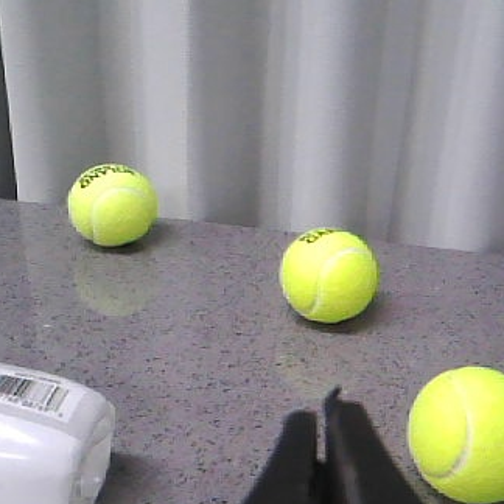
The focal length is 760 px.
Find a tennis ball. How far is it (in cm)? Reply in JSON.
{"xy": [475, 420], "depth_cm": 35.6}
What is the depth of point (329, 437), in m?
0.101
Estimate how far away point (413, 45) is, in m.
0.628
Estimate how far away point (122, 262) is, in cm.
59.9
